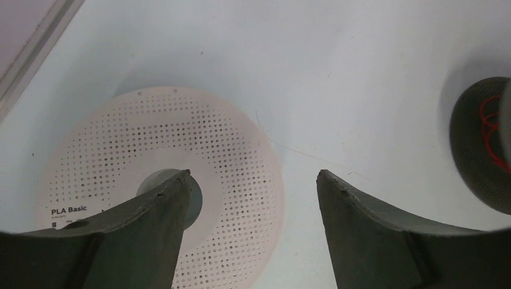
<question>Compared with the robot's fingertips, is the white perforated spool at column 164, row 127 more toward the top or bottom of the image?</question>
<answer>top</answer>
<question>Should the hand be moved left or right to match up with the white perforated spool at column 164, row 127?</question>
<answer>left</answer>
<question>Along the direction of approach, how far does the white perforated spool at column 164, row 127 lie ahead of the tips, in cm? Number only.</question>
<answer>7.2</answer>
